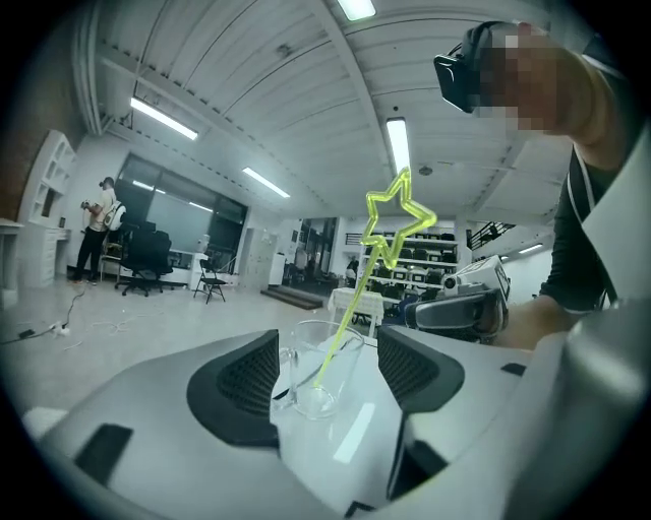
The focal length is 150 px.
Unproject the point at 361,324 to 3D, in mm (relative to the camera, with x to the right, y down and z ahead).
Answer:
(716, 1440, 3074)

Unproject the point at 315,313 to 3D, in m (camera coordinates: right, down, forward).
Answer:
(-0.281, 1.333, 3.490)

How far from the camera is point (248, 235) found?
4.168m

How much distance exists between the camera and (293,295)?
4.399m

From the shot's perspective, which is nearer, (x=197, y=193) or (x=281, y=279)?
(x=197, y=193)

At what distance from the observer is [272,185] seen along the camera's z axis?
3.020 metres

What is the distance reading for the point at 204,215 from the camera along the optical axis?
344.4 centimetres

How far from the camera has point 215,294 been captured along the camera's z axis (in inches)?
117.14

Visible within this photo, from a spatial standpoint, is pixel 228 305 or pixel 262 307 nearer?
pixel 228 305

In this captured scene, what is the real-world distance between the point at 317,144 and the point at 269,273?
386.1 cm

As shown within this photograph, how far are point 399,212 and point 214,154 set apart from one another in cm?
462.0

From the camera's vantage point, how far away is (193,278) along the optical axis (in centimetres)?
272.9

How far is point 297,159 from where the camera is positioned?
2.626m

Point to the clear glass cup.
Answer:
(314, 370)

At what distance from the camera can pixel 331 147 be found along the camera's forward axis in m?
2.201

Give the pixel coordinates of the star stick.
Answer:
(396,219)

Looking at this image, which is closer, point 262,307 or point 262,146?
point 262,146

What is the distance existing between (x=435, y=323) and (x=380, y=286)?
3312 millimetres

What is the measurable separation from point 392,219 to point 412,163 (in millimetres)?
2205
